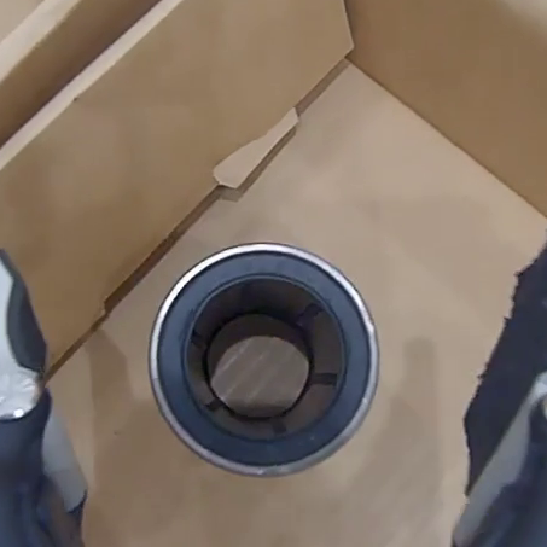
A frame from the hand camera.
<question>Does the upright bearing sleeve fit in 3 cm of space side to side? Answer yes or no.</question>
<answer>No</answer>
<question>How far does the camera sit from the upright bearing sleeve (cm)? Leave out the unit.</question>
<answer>11.9</answer>
